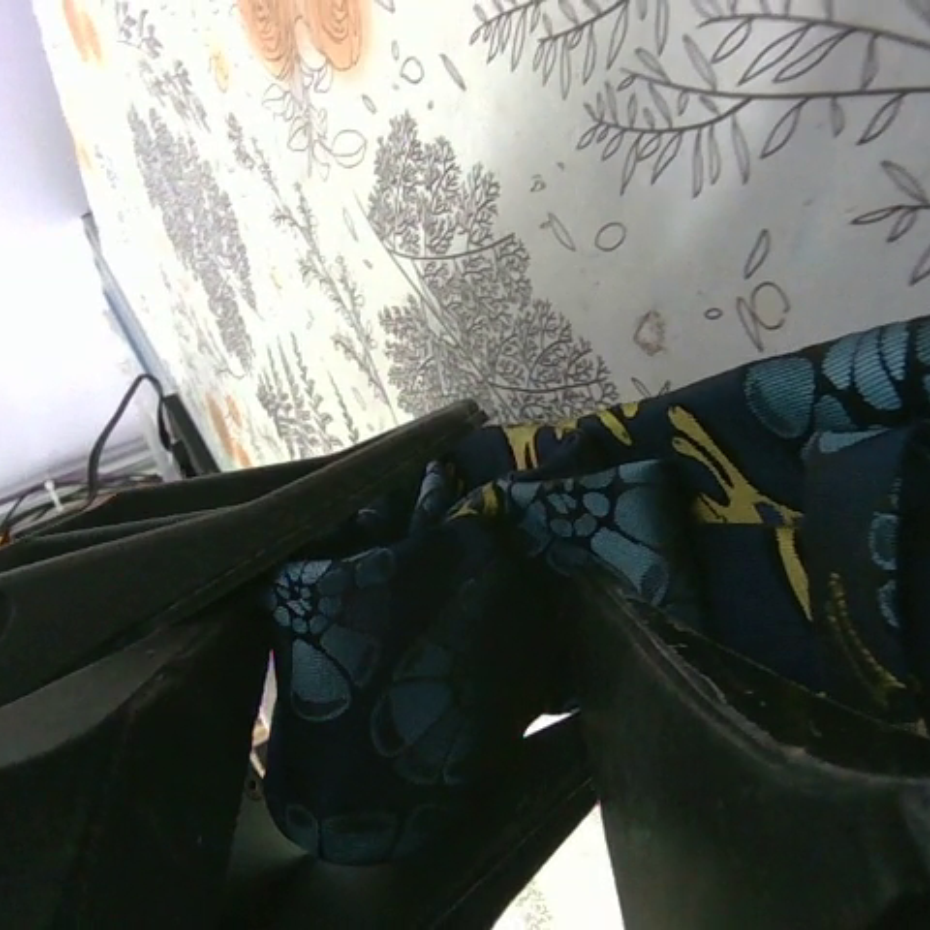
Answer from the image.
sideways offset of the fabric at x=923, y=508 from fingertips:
48 mm right.
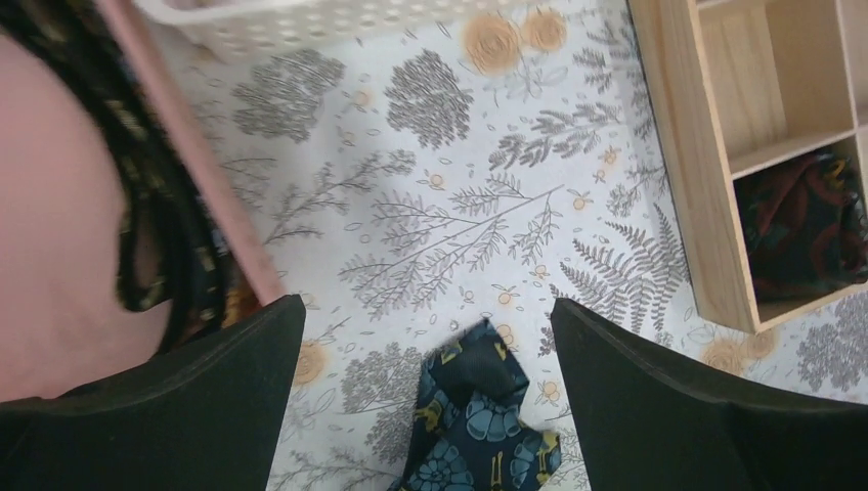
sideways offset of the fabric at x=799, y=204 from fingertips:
239 mm right.
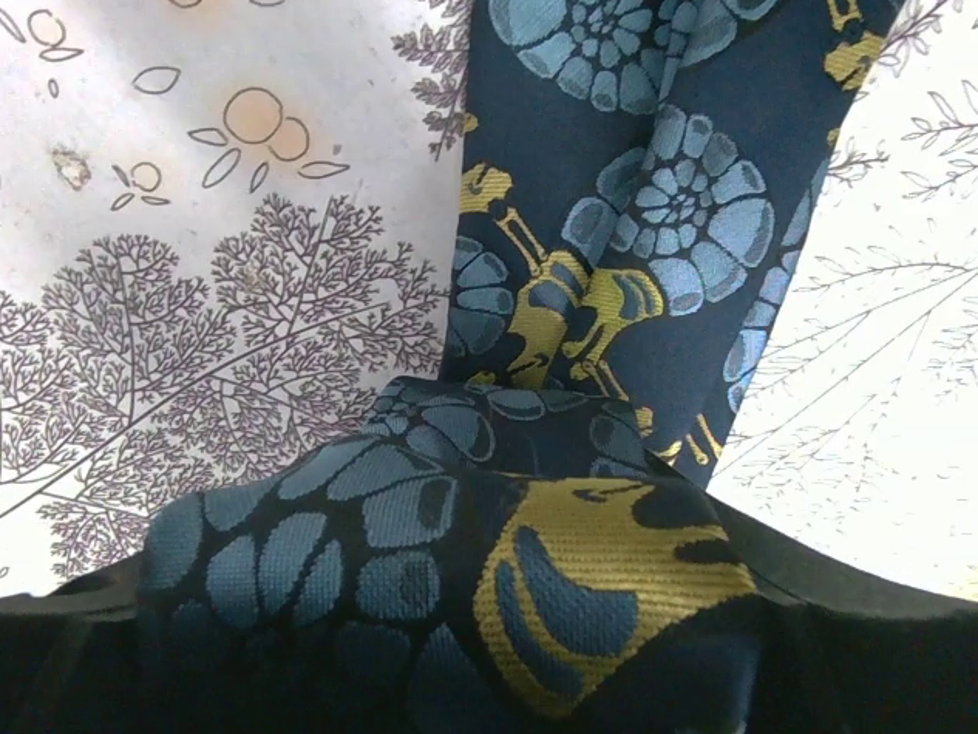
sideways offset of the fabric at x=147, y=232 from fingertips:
68 mm left.
